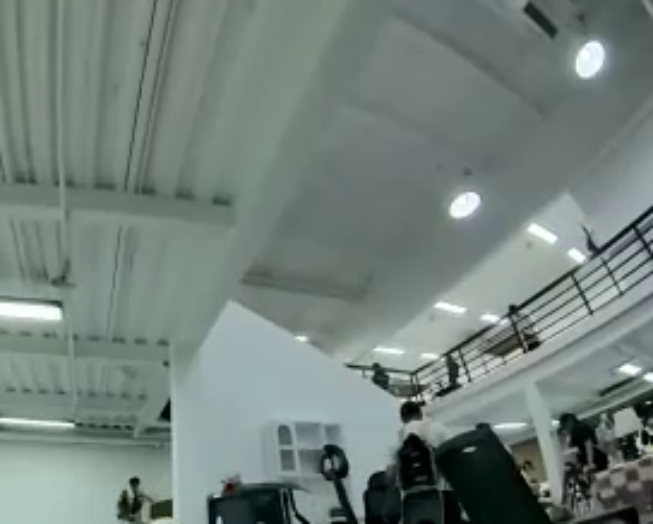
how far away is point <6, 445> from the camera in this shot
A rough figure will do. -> 320 cm
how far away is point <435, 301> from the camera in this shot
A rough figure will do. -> 904 cm
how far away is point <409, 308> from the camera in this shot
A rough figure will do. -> 933 cm
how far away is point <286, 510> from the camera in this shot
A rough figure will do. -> 225 cm
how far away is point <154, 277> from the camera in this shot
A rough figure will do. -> 264 cm
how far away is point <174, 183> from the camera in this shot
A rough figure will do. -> 209 cm
